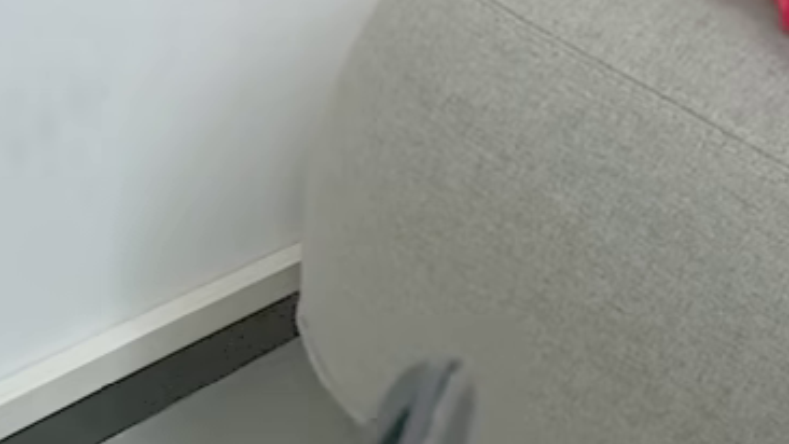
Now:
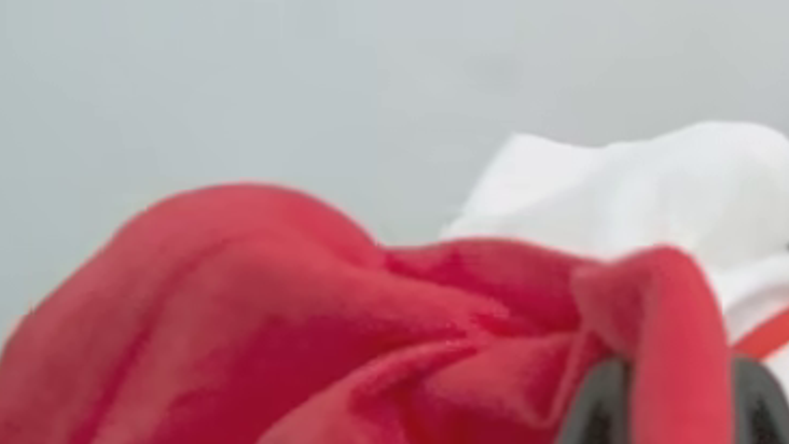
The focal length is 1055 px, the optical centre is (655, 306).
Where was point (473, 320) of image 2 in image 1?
moved
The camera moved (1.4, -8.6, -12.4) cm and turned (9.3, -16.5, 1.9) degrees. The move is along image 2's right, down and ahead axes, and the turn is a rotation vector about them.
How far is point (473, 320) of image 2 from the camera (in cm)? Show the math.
Same point in image 1: it moved, so can't triangulate
Estimated depth ≈ 12.3 cm
